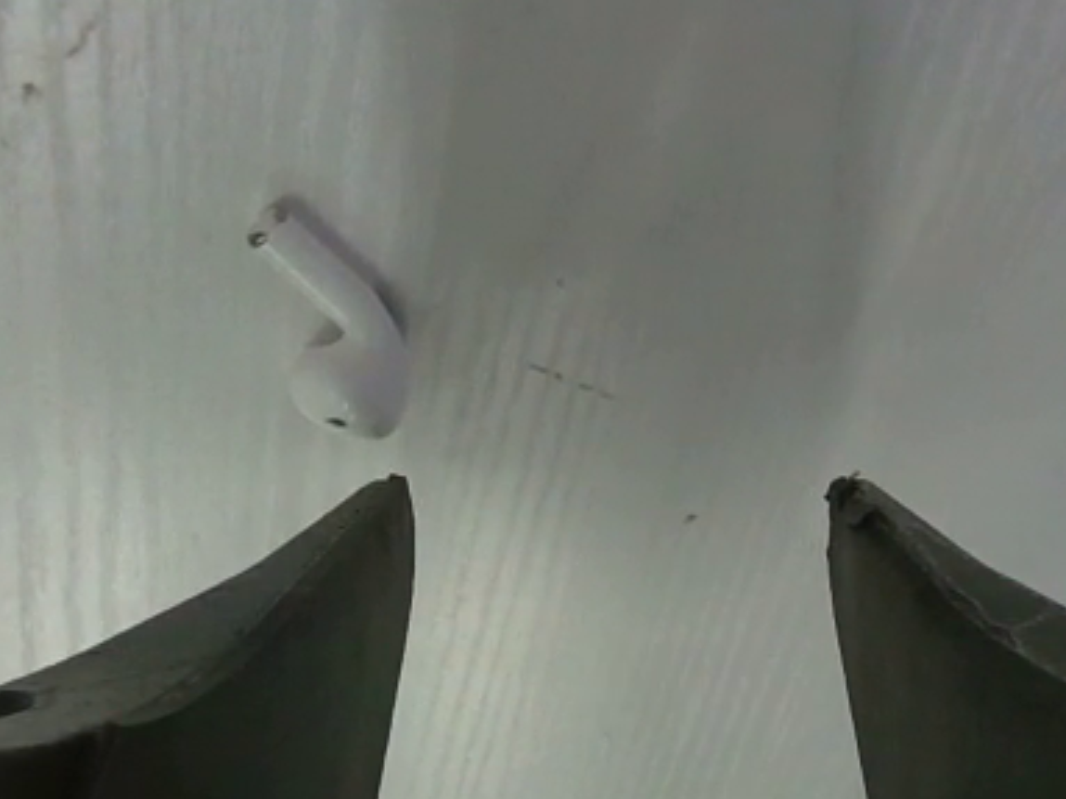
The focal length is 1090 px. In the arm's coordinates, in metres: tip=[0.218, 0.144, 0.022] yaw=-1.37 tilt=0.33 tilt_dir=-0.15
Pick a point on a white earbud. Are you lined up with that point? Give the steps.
White earbud: pixel (346, 382)
Spot straight below the gripper: (609, 435)
Error right in the image ≈ -0.036 m
Error up in the image ≈ 0.013 m
Image right, in the arm's axes = (cos(yaw), sin(yaw)) = (cos(-1.37), sin(-1.37)) = (0.199, -0.980)
Image up, in the arm's axes = (-sin(yaw), cos(yaw)) = (0.980, 0.199)
Move = error right × image right + error up × image up = -0.036 × (0.199, -0.980) + 0.013 × (0.980, 0.199) = (0.006, 0.038) m
New position = tip + move = (0.218, 0.144) + (0.006, 0.038) = (0.224, 0.182) m
Distance to move = √(0.006² + 0.038²) = 0.038 m
Lined up (within 0.02 m)? 0.038 ≥ 0.02, so no
